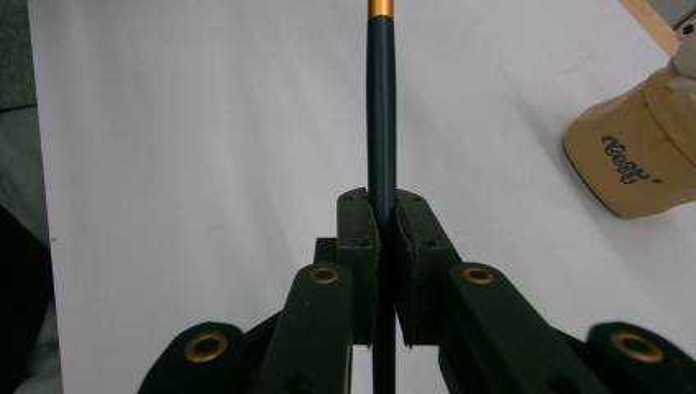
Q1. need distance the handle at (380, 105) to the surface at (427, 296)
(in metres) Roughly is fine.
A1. 0.04 meters.

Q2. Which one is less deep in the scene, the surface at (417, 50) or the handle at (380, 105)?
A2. The handle at (380, 105).

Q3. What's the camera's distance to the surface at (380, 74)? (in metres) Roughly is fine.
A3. 0.08 meters.

